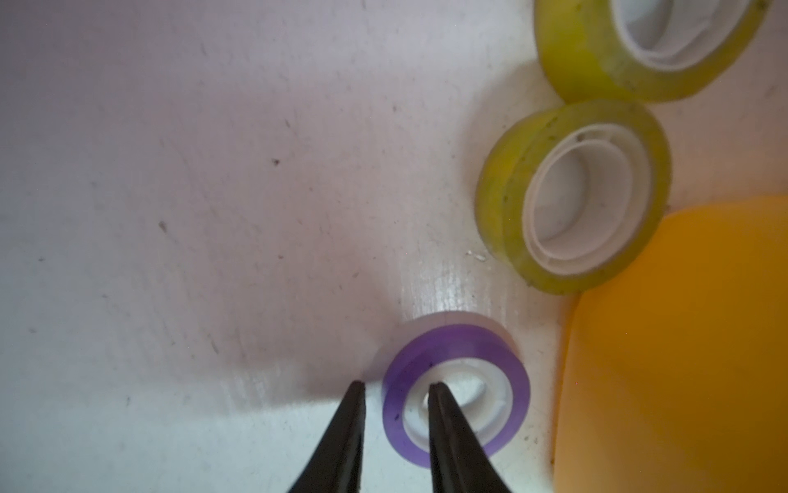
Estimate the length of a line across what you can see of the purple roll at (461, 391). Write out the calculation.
True size: about 5.2 cm
Edges: (383, 406), (528, 379)
Size in the image = sqrt((528 - 383)^2 + (406 - 379)^2) = 147 px
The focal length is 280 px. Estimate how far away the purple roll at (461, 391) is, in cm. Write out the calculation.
Distance from the camera = focal length * true size / size in the image = 280 * 5.2 / 147 = 9.9 cm
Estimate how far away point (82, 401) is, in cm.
8.8
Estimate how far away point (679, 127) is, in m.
0.09
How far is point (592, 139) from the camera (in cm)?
6.8
